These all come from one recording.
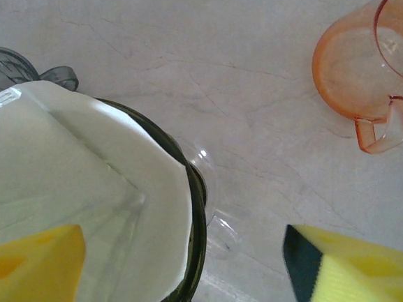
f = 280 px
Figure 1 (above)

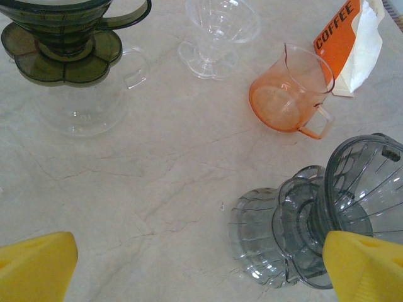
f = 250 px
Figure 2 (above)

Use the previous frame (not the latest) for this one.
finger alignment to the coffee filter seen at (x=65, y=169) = Left: 5.3 cm, up: 0.5 cm
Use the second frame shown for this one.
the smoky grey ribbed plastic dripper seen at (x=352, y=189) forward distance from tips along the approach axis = 9.5 cm
